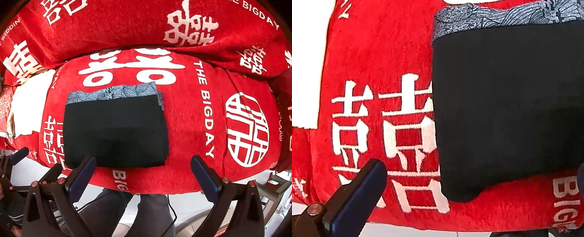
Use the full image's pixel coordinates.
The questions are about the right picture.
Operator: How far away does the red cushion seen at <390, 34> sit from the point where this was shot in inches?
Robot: 14 in
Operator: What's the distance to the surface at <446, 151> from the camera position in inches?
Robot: 10 in
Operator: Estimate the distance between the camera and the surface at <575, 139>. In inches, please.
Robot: 8 in
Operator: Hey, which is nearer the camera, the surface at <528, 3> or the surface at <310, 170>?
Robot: the surface at <528, 3>
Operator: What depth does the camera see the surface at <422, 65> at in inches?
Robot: 13 in
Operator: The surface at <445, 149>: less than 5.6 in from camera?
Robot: nope
